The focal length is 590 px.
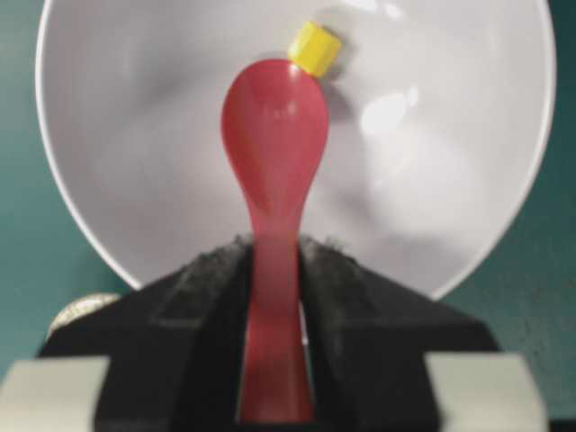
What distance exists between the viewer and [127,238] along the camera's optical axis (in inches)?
7.56

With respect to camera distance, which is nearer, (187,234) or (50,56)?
(50,56)

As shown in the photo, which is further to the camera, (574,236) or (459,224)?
(574,236)

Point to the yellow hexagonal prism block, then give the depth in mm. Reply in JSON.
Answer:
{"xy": [314, 47], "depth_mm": 211}

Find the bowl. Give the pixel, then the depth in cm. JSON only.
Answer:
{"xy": [449, 180], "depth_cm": 19.7}

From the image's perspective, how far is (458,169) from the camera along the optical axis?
0.19m

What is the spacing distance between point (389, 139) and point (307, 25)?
5.1 centimetres

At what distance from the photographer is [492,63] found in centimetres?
17.9

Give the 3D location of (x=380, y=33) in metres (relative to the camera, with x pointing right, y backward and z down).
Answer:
(0.035, -0.213, -0.070)

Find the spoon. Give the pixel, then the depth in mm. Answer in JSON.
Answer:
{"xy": [272, 143], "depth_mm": 176}

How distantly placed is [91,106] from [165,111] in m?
0.03

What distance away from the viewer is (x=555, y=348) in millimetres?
243

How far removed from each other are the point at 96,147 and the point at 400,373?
0.15m

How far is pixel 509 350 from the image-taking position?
245 mm

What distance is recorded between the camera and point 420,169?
210 mm

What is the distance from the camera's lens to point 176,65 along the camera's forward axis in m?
0.22

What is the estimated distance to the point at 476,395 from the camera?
0.232 feet

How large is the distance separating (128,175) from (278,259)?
0.07 meters

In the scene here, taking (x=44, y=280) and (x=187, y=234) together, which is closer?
(x=187, y=234)

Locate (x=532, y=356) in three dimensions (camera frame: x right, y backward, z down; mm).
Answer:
(104, -245, 55)
